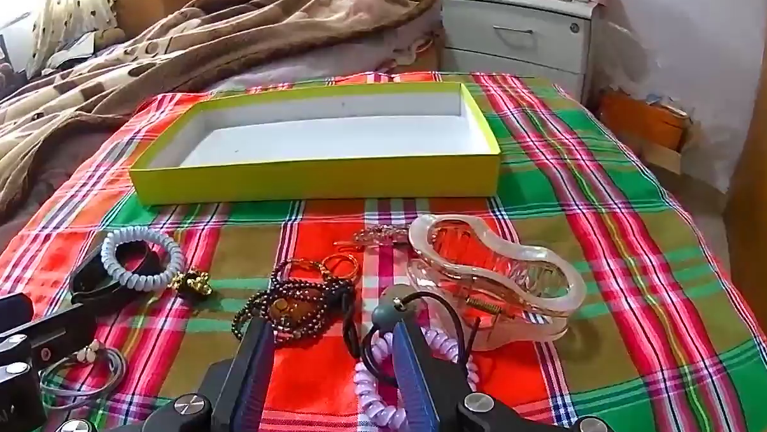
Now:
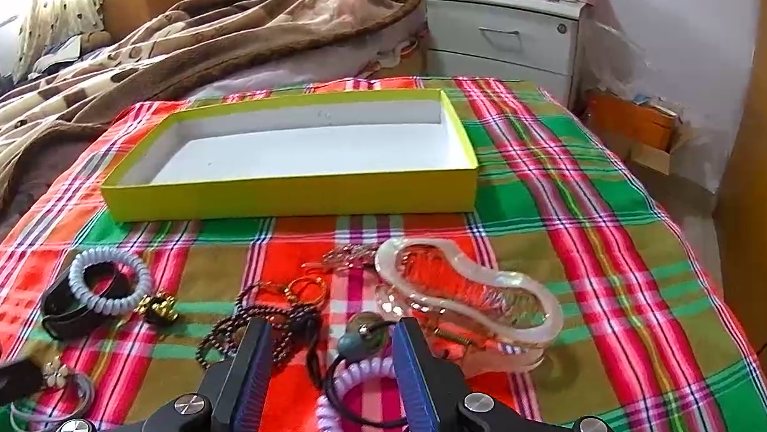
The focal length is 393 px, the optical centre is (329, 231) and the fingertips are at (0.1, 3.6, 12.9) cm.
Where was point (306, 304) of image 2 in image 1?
[340, 278]
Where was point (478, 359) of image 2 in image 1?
[506, 328]
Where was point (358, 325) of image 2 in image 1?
[392, 296]
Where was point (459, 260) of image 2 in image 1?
[487, 236]
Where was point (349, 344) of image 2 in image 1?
[384, 314]
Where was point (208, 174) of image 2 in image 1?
[236, 159]
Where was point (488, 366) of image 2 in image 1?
[515, 335]
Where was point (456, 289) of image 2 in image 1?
[484, 263]
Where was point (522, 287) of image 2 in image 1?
[547, 260]
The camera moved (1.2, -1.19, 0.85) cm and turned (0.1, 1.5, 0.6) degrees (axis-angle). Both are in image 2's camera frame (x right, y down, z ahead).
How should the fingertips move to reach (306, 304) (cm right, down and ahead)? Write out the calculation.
In image 1: (340, 278)
Lens distortion: small
Without the rotation = (340, 278) rotated by (-0.1, -1.5, -0.6) degrees = (330, 279)
Disparity in y = 279 - 304 = -25 px
Pixels from centre = 279 - 231 = 48 px
Depth = (focal length × move down - pixels from centre × move ahead) / disparity = (393 × (-1.19) - 48 × 0.85) / (-25) = (-467.67 - 40.8) / (-25) = -508.47 / (-25) = 20.3 cm
Right of the camera = (x - centre x) × depth / focal length = (306 - 329) × 20.3 / 393 = -1.2 cm
Down from the camera = (y - centre y) × depth / focal length = (304 - 231) × 20.3 / 393 = 3.8 cm
From the fingertips = (right, down, depth) - fingertips = (-1.2, 3.8, 20.3) - (0.1, 3.6, 12.9) = (-1.3, 0.2, 7.4) cm
Between the fingers? no
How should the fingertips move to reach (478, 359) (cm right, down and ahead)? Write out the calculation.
In image 1: (506, 328)
Lens distortion: too large to triangulate
Estimated depth ≈ 15.2 cm
Right of the camera ≈ 6.3 cm
Down from the camera ≈ 5.4 cm
From the fingertips = (right, down, depth) - fingertips = (6.3, 5.4, 15.2) - (0.1, 3.6, 12.9) = (6.2, 1.8, 2.3) cm
Between the fingers? no
